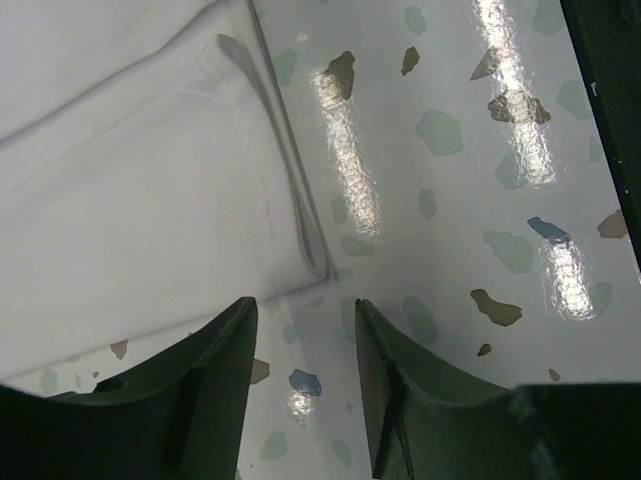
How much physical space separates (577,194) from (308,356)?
0.12 m

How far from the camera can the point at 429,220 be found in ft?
0.50

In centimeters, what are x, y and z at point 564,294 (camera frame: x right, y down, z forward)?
(8.6, 1.9, 13.9)

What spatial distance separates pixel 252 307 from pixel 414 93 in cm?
10.1

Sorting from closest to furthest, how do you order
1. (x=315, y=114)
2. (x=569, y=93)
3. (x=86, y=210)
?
(x=569, y=93)
(x=315, y=114)
(x=86, y=210)

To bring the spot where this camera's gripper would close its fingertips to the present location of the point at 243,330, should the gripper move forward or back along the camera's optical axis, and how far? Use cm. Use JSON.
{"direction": "back", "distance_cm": 2.8}

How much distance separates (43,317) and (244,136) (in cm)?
16.5

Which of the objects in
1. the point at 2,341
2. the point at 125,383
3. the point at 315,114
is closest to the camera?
the point at 125,383

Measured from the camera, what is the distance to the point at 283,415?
18.0 cm

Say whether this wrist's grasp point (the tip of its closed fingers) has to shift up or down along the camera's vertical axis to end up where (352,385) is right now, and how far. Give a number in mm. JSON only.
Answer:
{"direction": "down", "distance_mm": 37}

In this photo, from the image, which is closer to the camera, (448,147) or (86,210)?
(448,147)

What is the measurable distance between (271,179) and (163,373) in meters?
0.11

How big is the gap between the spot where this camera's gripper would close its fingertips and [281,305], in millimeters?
30

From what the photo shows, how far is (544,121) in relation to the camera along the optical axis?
5.37 inches

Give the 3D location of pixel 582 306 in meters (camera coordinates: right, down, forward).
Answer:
(0.091, 0.023, 0.138)

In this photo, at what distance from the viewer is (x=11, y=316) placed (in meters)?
0.23

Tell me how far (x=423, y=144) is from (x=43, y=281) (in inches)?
8.69

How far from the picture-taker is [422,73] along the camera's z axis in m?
0.15

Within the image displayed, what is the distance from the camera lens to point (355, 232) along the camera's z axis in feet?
0.53

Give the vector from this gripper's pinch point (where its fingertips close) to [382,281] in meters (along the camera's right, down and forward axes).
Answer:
(0.031, -0.009, 0.012)

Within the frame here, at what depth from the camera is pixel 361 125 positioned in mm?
157

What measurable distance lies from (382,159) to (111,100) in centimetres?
14.2

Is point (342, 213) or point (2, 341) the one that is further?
point (2, 341)

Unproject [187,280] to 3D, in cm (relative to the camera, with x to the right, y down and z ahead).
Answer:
(-6.8, 1.8, 19.0)

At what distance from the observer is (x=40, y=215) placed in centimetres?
21.8

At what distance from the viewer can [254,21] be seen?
0.549 feet

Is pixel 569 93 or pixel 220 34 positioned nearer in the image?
pixel 569 93
